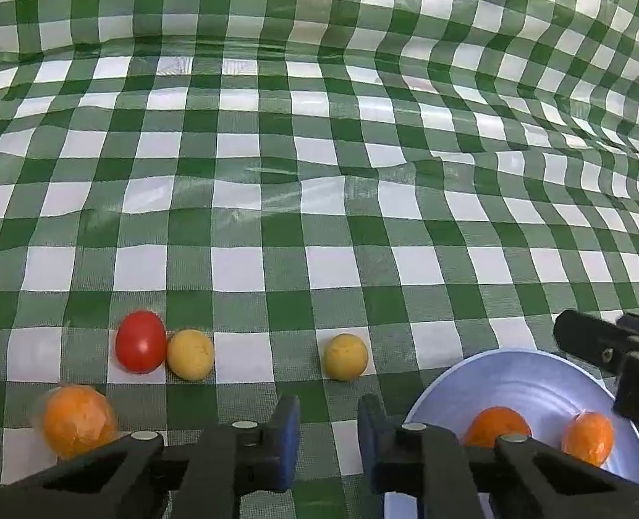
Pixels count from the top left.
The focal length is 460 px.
Tell me how much more distant the point at x=394, y=222 is than the pale blue plate seen at x=523, y=382. Answer in centimeters. approx. 7.1 cm
What's the depth to the red tomato seen at x=141, y=342? Answer in centimeters. approx. 22.4 cm
Need depth of the point at x=84, y=43 from the camera. Answer in centimeters. approx. 37.1 cm
Identify whichever of the point at x=214, y=105 and the point at x=44, y=479 lies farther from the camera. the point at x=214, y=105
If I'm looking through this camera, how far away is the point at x=128, y=266? Answer in centimeters. approx. 26.9 cm
Would you say the point at x=559, y=149 lies more than 70 cm from where the camera is? nope
